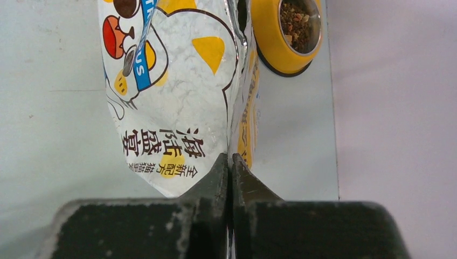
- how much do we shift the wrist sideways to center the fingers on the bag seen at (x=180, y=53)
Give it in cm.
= left: 3.1
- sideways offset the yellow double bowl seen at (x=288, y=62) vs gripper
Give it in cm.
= right: 12.2
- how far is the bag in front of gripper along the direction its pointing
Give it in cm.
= 5.0
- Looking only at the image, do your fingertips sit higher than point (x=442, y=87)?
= no
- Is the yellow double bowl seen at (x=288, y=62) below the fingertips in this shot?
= no
